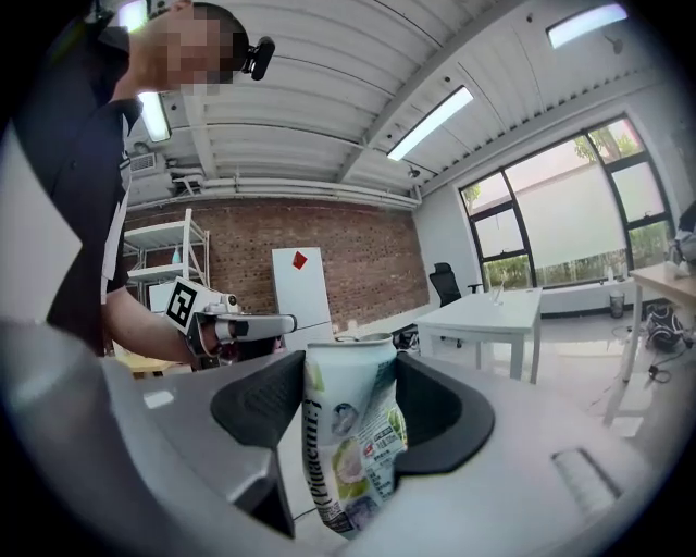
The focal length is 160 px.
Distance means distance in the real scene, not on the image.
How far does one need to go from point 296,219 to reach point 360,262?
123.0 centimetres

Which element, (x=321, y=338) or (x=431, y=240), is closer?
(x=321, y=338)

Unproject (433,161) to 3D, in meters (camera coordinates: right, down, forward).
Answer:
(1.364, -1.920, 2.316)

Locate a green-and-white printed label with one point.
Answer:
(349, 437)

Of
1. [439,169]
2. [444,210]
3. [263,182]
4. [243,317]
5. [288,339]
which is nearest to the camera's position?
[243,317]

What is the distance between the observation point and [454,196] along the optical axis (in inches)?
105.06

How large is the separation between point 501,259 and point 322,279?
2.98 m

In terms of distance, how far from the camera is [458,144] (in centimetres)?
186.2

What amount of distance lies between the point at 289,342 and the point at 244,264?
3.931ft

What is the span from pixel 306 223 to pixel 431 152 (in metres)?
2.27

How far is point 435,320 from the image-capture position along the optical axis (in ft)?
2.71

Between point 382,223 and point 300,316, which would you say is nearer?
point 300,316

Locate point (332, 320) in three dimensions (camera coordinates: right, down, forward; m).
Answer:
(-0.315, 0.693, 2.366)

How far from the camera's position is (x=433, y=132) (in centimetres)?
167.0

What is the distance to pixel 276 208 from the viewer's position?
7.160 feet

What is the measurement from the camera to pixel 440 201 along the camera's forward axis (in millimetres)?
2925

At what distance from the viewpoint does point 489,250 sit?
2443mm

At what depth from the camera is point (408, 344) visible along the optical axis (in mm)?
2069
